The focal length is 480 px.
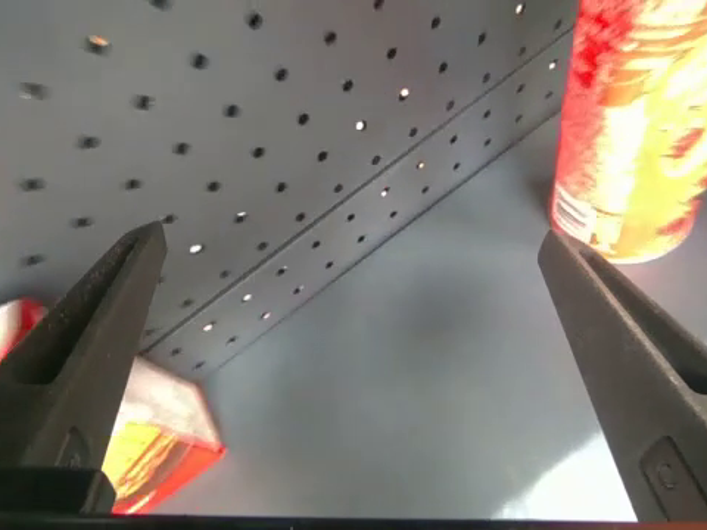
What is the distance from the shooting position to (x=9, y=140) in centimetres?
14.6

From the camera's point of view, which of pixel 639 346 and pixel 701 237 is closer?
pixel 639 346

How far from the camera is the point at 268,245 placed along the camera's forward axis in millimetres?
249

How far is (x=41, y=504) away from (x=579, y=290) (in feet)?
0.351

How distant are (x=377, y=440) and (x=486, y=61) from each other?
0.660ft

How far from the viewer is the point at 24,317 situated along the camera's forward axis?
17.2 centimetres

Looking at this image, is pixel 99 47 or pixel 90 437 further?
pixel 99 47

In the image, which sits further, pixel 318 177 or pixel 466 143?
pixel 466 143

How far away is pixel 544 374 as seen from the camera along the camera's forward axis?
247 millimetres

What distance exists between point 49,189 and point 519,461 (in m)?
0.229

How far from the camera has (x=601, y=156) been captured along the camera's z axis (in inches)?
8.07

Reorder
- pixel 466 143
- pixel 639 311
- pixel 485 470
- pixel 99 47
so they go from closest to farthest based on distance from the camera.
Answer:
pixel 639 311, pixel 99 47, pixel 485 470, pixel 466 143

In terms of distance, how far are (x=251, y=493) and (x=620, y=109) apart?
9.41 inches

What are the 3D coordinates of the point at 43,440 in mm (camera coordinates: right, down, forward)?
(-45, 26, 66)

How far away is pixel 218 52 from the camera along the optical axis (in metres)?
0.170

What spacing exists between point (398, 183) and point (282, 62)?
0.108 meters

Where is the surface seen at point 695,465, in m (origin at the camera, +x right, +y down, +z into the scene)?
(0.052, 0.031, 0.077)

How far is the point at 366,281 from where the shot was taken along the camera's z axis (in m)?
0.294

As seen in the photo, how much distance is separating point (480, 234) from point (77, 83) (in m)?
0.222

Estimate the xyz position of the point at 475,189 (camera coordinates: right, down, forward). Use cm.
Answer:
(7.5, -4.7, 30.9)

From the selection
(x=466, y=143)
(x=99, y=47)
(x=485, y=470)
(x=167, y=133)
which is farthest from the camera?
(x=466, y=143)

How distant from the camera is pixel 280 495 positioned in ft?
0.796

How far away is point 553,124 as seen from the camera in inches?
12.64
